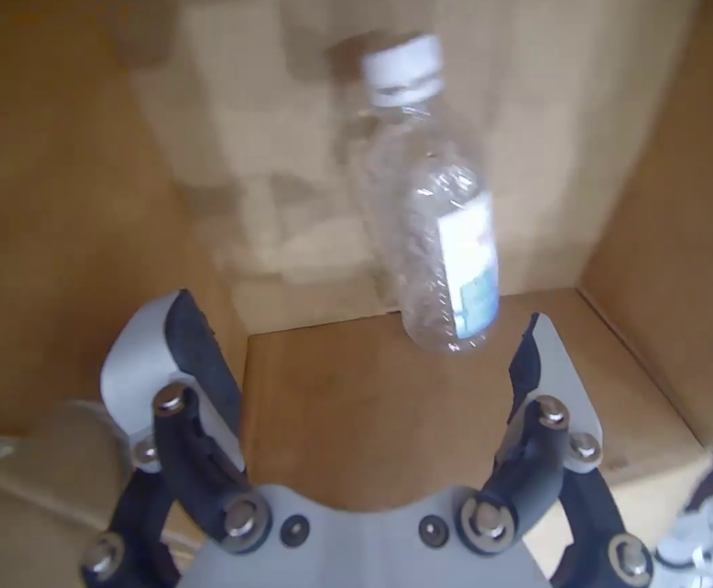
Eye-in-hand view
Give an estimate of the distance between the box wall located at (x=66, y=177) and the bottle located at (x=444, y=236). Tell me briefly.

I'd say 14.3 cm.

distance camera the bottle located at (x=444, y=236)
Tell me briefly.

The camera is 15.2 cm from the bottle located at (x=444, y=236).

From where the camera stands, is the surface at (x=184, y=106) or the box wall located at (x=66, y=177) closer? Tell me briefly.

Going with the box wall located at (x=66, y=177).

Determine the distance from the surface at (x=184, y=106) to the surface at (x=216, y=95). Tell me briefly.

The distance is about 1.7 cm.

Judge whether the surface at (x=216, y=95) lies more than 6.3 cm away from the camera. True or false?

True.

